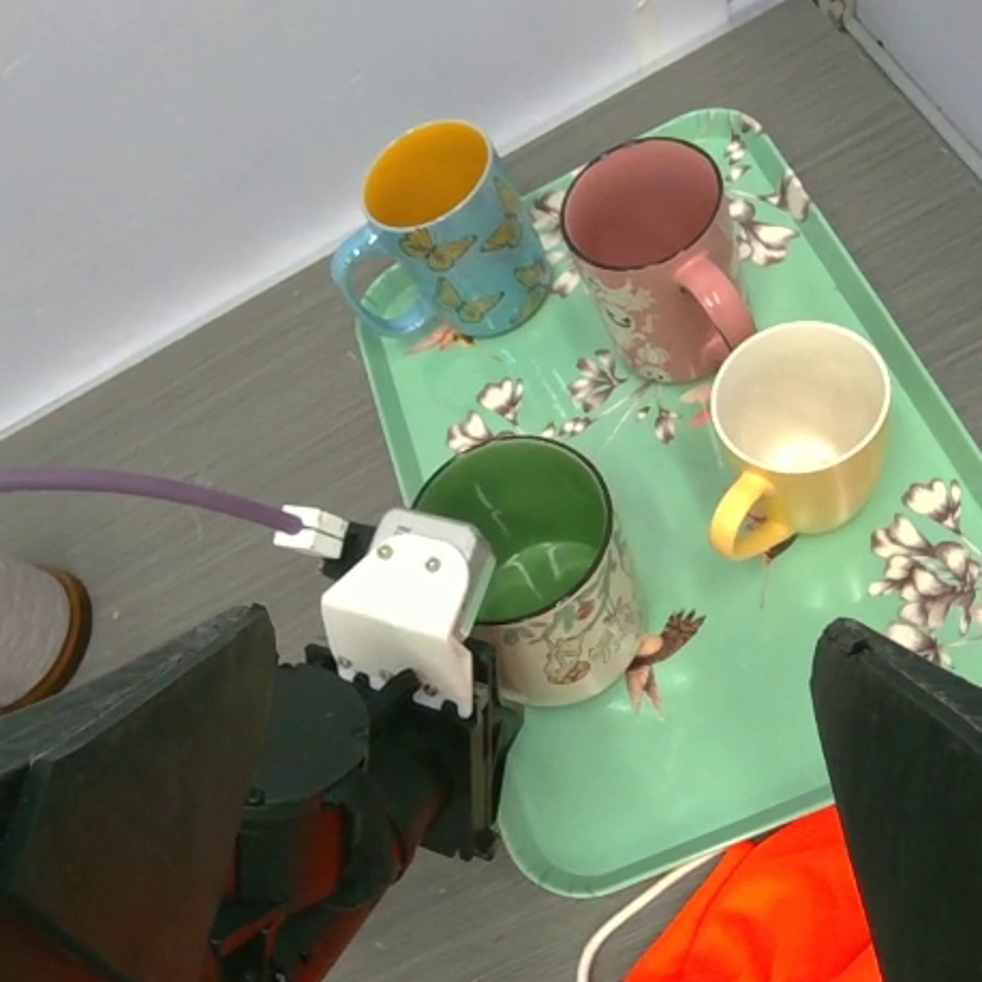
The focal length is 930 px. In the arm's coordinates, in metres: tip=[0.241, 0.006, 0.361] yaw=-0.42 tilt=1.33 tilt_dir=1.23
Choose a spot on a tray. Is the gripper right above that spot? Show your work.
Tray: pixel (638, 790)
Spot straight below the gripper: (771, 847)
Error right in the picture ≈ -0.067 m
Error up in the picture ≈ 0.033 m
Picture right, in the arm's axes = (cos(yaw), sin(yaw)) = (cos(-0.42), sin(-0.42)) = (0.913, -0.408)
Picture up, in the arm's axes = (-sin(yaw), cos(yaw)) = (0.408, 0.913)
Move = error right × picture right + error up × picture up = -0.067 × (0.913, -0.408) + 0.033 × (0.408, 0.913) = (-0.048, 0.057) m
Target = tip + move = (0.241, 0.006) + (-0.048, 0.057) = (0.193, 0.063) m
Distance to move = √((-0.048)² + 0.057²) = 0.075 m
Lined up (within 0.02 m)? 0.075 ≥ 0.02, so no
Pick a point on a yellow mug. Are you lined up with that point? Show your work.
Yellow mug: pixel (803, 390)
Spot straight below the gripper: (771, 847)
Error right in the picture ≈ 0.043 m
Error up in the picture ≈ 0.216 m
Picture right, in the arm's axes = (cos(yaw), sin(yaw)) = (cos(-0.42), sin(-0.42)) = (0.913, -0.408)
Picture up, in the arm's axes = (-sin(yaw), cos(yaw)) = (0.408, 0.913)
Move = error right × picture right + error up × picture up = 0.043 × (0.913, -0.408) + 0.216 × (0.408, 0.913) = (0.127, 0.180) m
Target = tip + move = (0.241, 0.006) + (0.127, 0.180) = (0.368, 0.186) m
Distance to move = √(0.127² + 0.180²) = 0.220 m
Lined up (within 0.02 m)? 0.220 ≥ 0.02, so no
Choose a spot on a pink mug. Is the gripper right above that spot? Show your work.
Pink mug: pixel (645, 219)
Spot straight below the gripper: (771, 847)
Error right in the picture ≈ -0.025 m
Error up in the picture ≈ 0.312 m
Picture right, in the arm's axes = (cos(yaw), sin(yaw)) = (cos(-0.42), sin(-0.42)) = (0.913, -0.408)
Picture up, in the arm's axes = (-sin(yaw), cos(yaw)) = (0.408, 0.913)
Move = error right × picture right + error up × picture up = -0.025 × (0.913, -0.408) + 0.312 × (0.408, 0.913) = (0.104, 0.295) m
Target = tip + move = (0.241, 0.006) + (0.104, 0.295) = (0.345, 0.301) m
Distance to move = √(0.104² + 0.295²) = 0.313 m
Lined up (within 0.02 m)? 0.313 ≥ 0.02, so no
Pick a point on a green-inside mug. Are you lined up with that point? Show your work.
Green-inside mug: pixel (518, 486)
Spot straight below the gripper: (771, 847)
Error right in the picture ≈ -0.103 m
Error up in the picture ≈ 0.174 m
Picture right, in the arm's axes = (cos(yaw), sin(yaw)) = (cos(-0.42), sin(-0.42)) = (0.913, -0.408)
Picture up, in the arm's axes = (-sin(yaw), cos(yaw)) = (0.408, 0.913)
Move = error right × picture right + error up × picture up = -0.103 × (0.913, -0.408) + 0.174 × (0.408, 0.913) = (-0.023, 0.201) m
Target = tip + move = (0.241, 0.006) + (-0.023, 0.201) = (0.218, 0.207) m
Distance to move = √((-0.023)² + 0.201²) = 0.202 m
Lined up (within 0.02 m)? 0.202 ≥ 0.02, so no
